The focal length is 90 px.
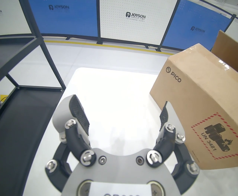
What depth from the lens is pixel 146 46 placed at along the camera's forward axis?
2170mm

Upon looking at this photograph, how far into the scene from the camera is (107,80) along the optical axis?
40.4cm

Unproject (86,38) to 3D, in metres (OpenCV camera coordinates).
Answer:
(-0.828, -1.382, 2.015)

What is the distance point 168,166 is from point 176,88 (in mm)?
215

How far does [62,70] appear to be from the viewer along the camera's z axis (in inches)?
51.49

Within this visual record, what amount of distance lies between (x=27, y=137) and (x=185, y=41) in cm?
308.9

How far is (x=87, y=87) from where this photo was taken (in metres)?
0.370

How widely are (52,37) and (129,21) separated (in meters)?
1.797

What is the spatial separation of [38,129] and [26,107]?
20.2 centimetres

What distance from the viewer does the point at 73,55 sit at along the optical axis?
1592 mm

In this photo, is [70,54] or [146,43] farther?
[146,43]

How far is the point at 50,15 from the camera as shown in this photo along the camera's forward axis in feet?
5.347

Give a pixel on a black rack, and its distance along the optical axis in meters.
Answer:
[28,104], 0.544 meters

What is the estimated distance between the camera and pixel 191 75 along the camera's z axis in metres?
0.204

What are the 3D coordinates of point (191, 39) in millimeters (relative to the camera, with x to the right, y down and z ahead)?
(1705, -1437, 2034)

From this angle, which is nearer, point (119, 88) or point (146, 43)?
point (119, 88)

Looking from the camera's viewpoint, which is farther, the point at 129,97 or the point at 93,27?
the point at 93,27

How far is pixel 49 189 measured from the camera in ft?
0.572
